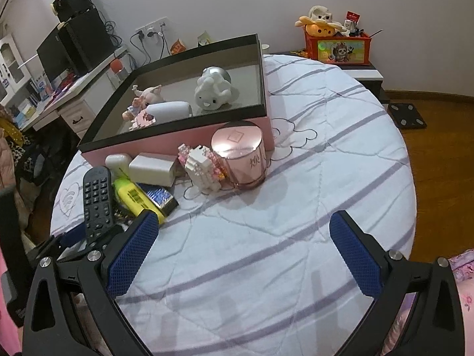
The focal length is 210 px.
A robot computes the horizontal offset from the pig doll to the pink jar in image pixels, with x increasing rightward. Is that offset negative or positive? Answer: Positive
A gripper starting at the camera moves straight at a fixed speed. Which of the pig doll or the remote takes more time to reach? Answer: The pig doll
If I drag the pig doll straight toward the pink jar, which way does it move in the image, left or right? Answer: Right
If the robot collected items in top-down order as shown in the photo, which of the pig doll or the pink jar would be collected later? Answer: The pink jar
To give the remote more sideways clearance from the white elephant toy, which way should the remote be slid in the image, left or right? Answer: Left
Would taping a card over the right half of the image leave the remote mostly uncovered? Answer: Yes
